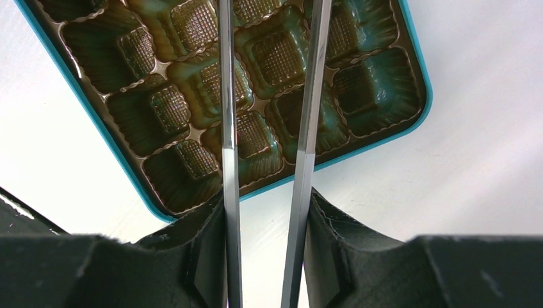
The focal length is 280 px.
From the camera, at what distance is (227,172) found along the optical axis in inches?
3.98

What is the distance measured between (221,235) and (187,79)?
11.7cm

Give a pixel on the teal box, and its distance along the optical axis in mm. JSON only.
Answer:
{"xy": [410, 122], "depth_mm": 158}

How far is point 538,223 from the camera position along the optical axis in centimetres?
23.4

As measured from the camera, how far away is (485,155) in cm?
21.8

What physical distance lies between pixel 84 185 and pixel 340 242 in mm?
246

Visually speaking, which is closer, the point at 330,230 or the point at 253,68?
the point at 330,230

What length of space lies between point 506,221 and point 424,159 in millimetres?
95

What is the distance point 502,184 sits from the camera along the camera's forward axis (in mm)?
225

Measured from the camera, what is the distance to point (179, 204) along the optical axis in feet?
0.603

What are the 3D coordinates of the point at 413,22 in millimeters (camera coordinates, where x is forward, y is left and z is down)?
(191, -100, -92)

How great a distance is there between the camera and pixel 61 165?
23.4cm

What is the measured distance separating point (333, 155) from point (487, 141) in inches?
5.48

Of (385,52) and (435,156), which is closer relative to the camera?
(385,52)

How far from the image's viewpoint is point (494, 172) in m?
0.222

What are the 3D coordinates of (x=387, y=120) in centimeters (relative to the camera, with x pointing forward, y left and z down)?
(17.0, -7.3, -2.1)

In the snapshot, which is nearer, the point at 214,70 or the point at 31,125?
the point at 214,70

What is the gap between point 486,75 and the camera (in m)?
0.200
